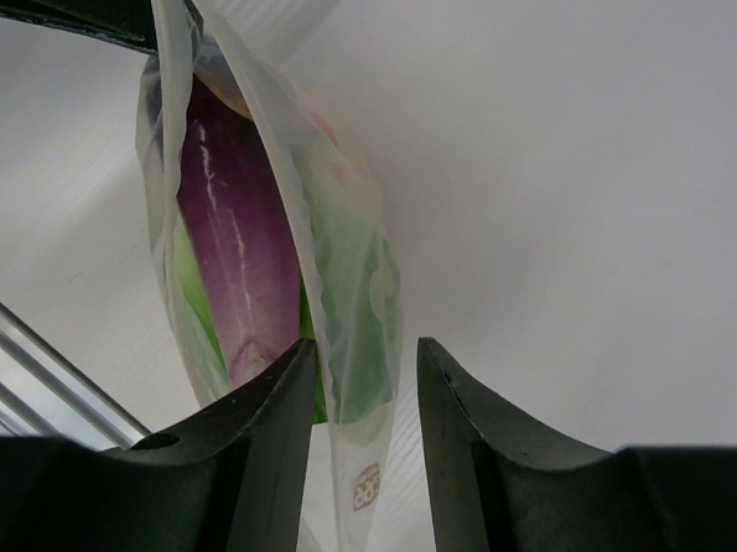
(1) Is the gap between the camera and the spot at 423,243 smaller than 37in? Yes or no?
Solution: Yes
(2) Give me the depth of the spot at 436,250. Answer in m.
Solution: 0.389m, roughly.
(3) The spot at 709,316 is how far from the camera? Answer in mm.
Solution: It's about 394mm away.
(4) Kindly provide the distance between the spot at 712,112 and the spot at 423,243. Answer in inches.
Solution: roughly 10.8in
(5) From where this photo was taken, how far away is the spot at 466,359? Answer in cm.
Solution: I'd estimate 38.6cm.
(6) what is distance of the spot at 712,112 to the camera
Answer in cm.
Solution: The spot at 712,112 sits about 40.4cm away.
